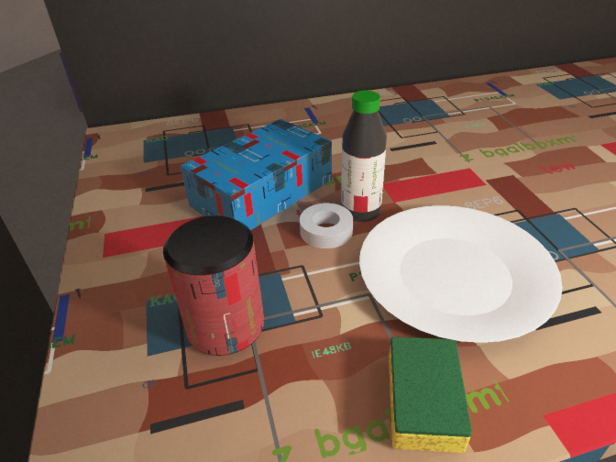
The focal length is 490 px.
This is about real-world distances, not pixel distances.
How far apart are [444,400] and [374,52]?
28.74 inches

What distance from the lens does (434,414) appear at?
0.363 meters

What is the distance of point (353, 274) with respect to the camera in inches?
20.68

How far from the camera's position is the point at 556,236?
0.562m

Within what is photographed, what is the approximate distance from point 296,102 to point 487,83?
0.365 meters

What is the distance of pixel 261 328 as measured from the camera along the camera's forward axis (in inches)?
18.21

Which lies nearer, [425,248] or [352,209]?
[425,248]

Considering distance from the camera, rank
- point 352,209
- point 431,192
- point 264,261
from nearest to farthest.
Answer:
point 264,261 → point 352,209 → point 431,192

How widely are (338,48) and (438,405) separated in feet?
2.353

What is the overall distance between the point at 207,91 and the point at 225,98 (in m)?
0.034

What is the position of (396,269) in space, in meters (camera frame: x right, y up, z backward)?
(0.095, -0.042, -0.520)

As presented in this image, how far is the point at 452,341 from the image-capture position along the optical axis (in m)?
0.414

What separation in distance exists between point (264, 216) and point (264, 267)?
0.267 feet

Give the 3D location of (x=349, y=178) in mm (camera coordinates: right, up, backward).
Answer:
(48, 61, -563)

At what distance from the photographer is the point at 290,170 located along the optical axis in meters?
0.594

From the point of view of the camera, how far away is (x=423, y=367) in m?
0.395

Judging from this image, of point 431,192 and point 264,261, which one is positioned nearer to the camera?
point 264,261

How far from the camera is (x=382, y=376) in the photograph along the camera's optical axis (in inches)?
16.75

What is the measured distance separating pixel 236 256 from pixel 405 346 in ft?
0.532

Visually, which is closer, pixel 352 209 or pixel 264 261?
pixel 264 261

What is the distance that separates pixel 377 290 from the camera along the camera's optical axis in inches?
19.00

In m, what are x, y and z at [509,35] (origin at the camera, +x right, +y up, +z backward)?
(0.410, 0.399, -0.980)

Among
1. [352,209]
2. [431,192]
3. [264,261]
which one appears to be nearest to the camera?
[264,261]
